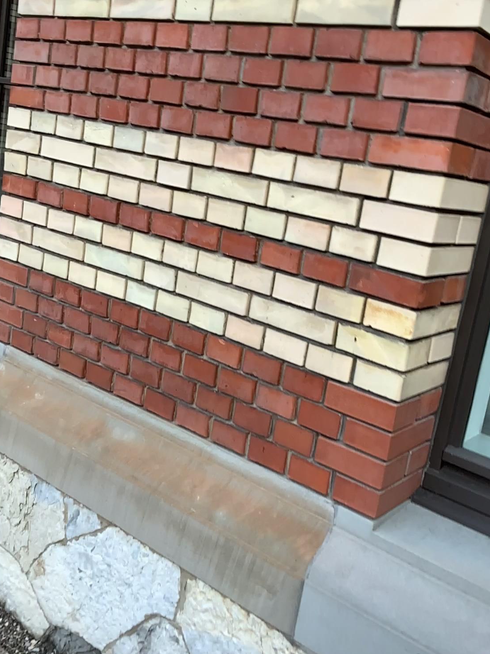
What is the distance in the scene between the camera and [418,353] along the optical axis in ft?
5.15

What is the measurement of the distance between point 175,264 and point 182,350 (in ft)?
0.78

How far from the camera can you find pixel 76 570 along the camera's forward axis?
2.18 metres

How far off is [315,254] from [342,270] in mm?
83

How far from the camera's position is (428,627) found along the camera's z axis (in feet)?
4.76

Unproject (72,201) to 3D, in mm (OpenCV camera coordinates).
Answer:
(-533, -390, 2190)

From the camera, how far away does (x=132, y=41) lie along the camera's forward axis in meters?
1.96

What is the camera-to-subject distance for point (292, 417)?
5.64 feet

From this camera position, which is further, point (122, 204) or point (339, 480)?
point (122, 204)

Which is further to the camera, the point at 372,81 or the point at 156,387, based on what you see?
the point at 156,387

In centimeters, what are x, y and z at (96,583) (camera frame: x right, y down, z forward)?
(-43, 75, 212)

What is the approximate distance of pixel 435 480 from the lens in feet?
5.72

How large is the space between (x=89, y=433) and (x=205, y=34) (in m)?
1.17

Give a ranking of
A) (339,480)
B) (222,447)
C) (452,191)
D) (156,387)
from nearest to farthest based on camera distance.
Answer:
(452,191)
(339,480)
(222,447)
(156,387)

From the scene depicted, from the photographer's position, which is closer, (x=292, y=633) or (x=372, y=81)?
(x=372, y=81)

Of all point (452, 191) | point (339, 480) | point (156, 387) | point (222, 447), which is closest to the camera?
point (452, 191)

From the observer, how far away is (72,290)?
222 cm

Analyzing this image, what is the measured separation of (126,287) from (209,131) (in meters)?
0.53

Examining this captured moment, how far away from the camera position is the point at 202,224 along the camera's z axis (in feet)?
6.07

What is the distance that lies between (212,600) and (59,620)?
69cm

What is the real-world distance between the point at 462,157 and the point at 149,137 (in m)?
0.88

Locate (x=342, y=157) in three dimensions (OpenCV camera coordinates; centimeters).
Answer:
(22, -38, 155)

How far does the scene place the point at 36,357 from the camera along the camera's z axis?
2.38 meters
